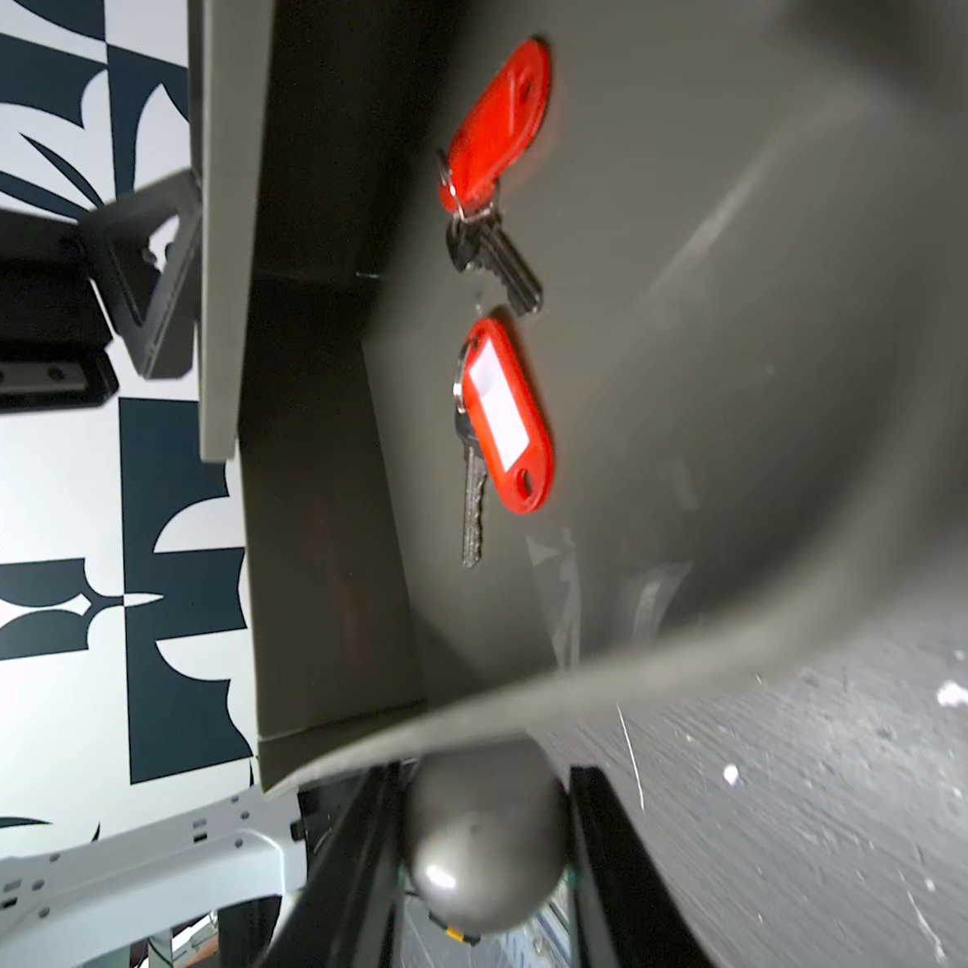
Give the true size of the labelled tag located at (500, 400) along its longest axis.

4.0 cm

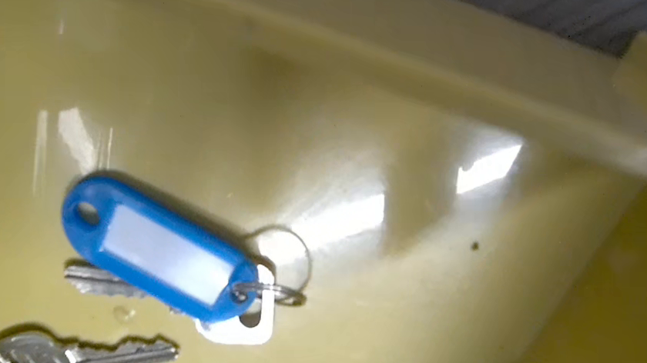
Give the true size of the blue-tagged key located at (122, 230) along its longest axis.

5.0 cm

